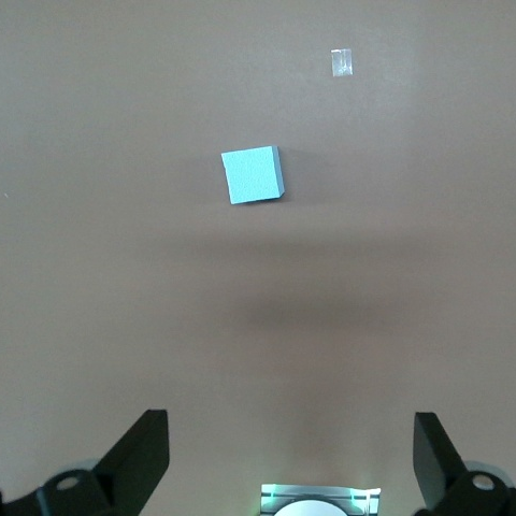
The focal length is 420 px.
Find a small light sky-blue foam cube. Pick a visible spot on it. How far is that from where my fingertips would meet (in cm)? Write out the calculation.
Where the fingertips would meet: at (293, 420), depth ≈ 16.4 cm
Small light sky-blue foam cube: at (253, 169), depth ≈ 49.4 cm
Forward = object depth - fingertip depth = 49.4 - 16.4 = 33.0 cm
Right of the fingertips ≈ -6.8 cm
Down from the fingertips ≈ -17.3 cm
Distance = √(forward² + right² + down²) = √(33.0² + (-6.8)² + (-17.3)²) = 37.9 cm
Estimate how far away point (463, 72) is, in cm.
50.7
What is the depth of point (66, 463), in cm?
68.1
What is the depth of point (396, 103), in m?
0.518
